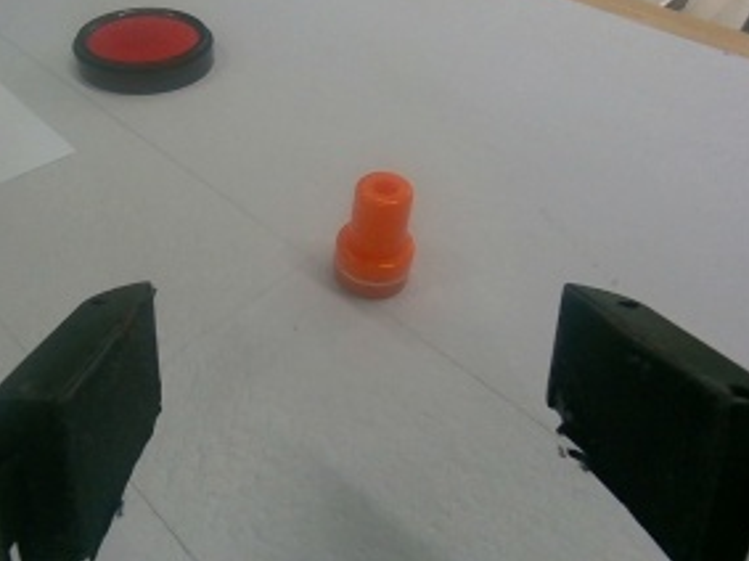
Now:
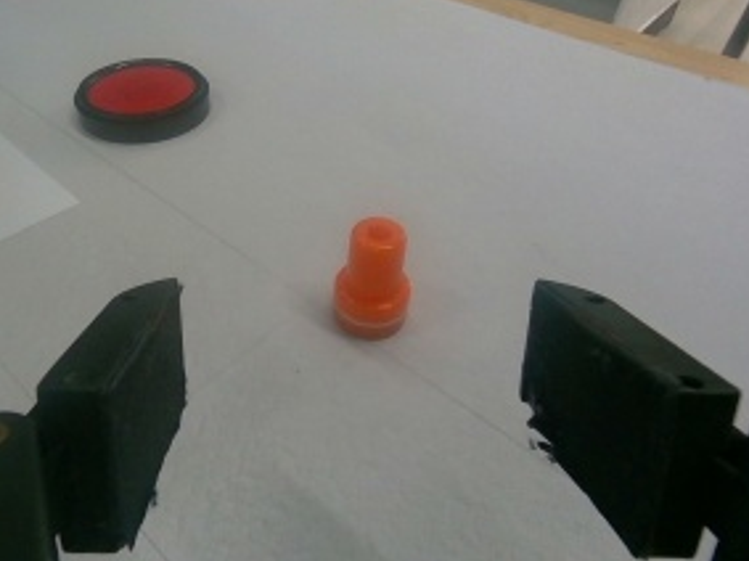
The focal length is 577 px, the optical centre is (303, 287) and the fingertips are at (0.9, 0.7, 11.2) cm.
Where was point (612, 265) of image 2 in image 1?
[621, 236]
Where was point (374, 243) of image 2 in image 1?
[379, 198]
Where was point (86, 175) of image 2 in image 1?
[83, 125]
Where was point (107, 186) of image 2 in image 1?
[104, 136]
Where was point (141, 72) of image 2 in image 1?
[143, 21]
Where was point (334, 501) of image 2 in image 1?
[328, 458]
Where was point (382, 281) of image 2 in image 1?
[386, 239]
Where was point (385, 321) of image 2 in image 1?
[386, 281]
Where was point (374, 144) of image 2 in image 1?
[382, 102]
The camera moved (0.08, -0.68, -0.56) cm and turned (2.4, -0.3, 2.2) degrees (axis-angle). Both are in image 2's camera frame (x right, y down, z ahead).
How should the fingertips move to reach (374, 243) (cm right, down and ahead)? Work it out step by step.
In image 1: (379, 198)
Lens distortion: small
With the camera's turn undone = (379, 198) rotated by (-2.4, 0.3, -2.2) degrees = (379, 220)
Parallax in y = 220 - 243 = -23 px
Pixels from centre = 220 - 287 = -67 px
Depth = (focal length * move down - pixels from centre * move ahead) / parallax = (577 * (-0.68) - (-67) * (-0.56)) / (-23) = (-392.36 - 37.52) / (-23) = -429.88 / (-23) = 18.7 cm
Right of the camera = (x - centre x) * depth / focal length = (374 - 303) * 18.7 / 577 = 2.3 cm
Down from the camera = (y - centre y) * depth / focal length = (243 - 287) * 18.7 / 577 = -1.4 cm
From the fingertips = (right, down, depth) - fingertips = (2.3, -1.4, 18.7) - (0.9, 0.7, 11.2) = (1.4, -2.1, 7.5) cm
If I closed now, would that point be between the fingertips? no
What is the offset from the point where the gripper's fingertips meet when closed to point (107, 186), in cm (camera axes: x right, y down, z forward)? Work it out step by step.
In image 1: (104, 136)
Lens distortion: small
With the camera's turn undone = (104, 136) rotated by (-2.4, 0.3, -2.2) degrees = (104, 169)
Parallax in y = 169 - 186 = -17 px
Pixels from centre = 169 - 287 = -118 px
Depth = (focal length * move down - pixels from centre * move ahead) / parallax = (577 * (-0.68) - (-118) * (-0.56)) / (-17) = (-392.36 - 66.08) / (-17) = -458.44 / (-17) = 27.0 cm
Right of the camera = (x - centre x) * depth / focal length = (107 - 303) * 27.0 / 577 = -9.2 cm
Down from the camera = (y - centre y) * depth / focal length = (186 - 287) * 27.0 / 577 = -4.7 cm
From the fingertips = (right, down, depth) - fingertips = (-9.2, -4.7, 27.0) - (0.9, 0.7, 11.2) = (-10.1, -5.4, 15.8) cm
If I closed now, would that point be between the fingertips? no
